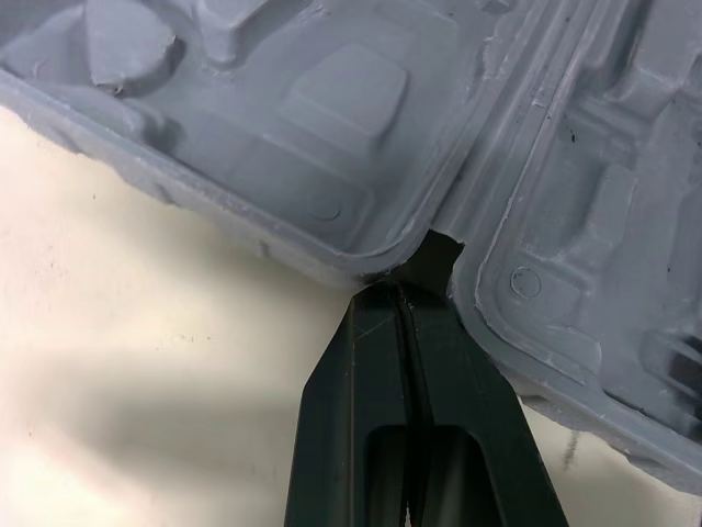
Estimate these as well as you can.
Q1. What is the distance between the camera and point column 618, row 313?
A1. 3.9in

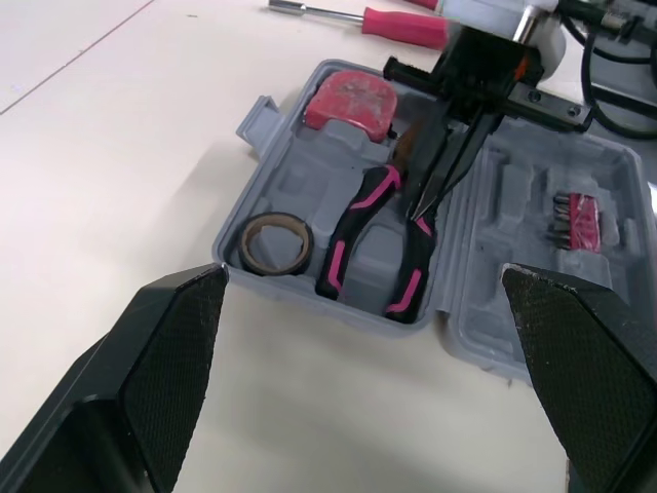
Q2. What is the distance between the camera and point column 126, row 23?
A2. 14.2in

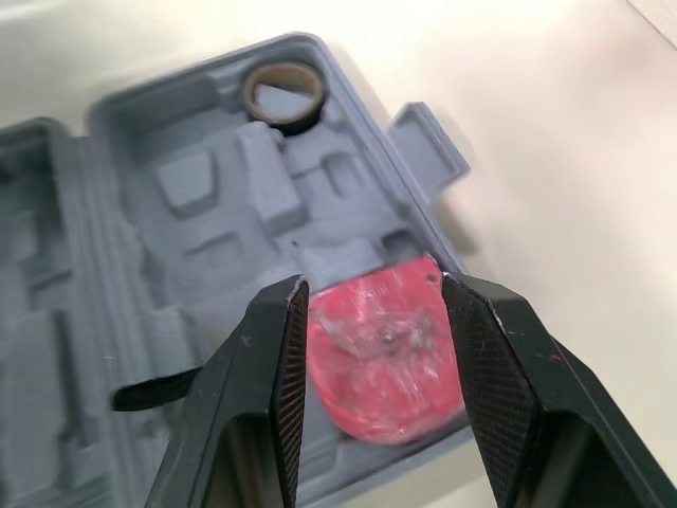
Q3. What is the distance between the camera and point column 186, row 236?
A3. 7.0in

